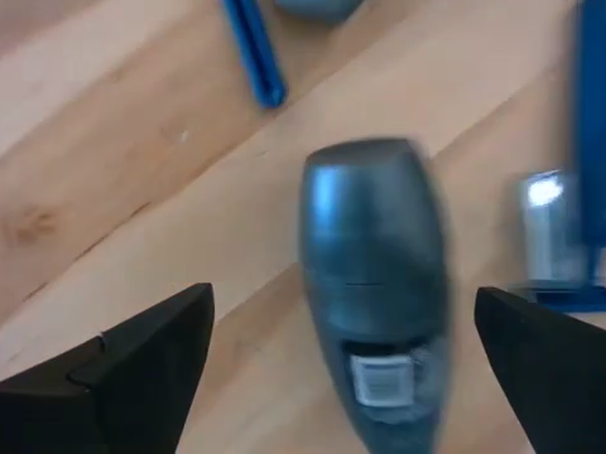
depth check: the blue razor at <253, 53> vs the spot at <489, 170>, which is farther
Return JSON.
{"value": "spot at <489, 170>"}
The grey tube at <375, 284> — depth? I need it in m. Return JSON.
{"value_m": 0.120}
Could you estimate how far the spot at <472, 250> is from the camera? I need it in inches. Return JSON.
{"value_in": 6.2}
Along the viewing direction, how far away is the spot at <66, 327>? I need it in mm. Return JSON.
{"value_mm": 147}
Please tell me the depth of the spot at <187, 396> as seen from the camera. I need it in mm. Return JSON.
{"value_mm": 90}
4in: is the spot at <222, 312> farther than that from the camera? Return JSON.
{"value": true}
